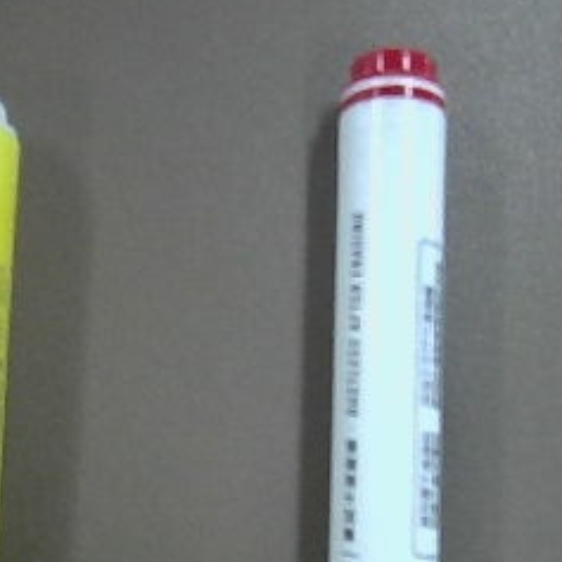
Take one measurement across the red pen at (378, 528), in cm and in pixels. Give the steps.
Real size ≈ 1.4 cm
Edges: (330, 528), (437, 529)
Size in pixels = √((437 − 330)² + (529 − 528)²) = 107 px
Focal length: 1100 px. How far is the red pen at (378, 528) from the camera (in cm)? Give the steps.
Distance = focal length × real size ÷ size in pixels = 1100 × 1.4 ÷ 107 = 14.4 cm
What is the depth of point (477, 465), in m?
0.167
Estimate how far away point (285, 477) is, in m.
0.164
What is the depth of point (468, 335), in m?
0.169
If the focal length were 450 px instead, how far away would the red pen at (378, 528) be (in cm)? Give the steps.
Distance = focal length × real size ÷ size in pixels = 450 × 1.4 ÷ 107 = 5.9 cm
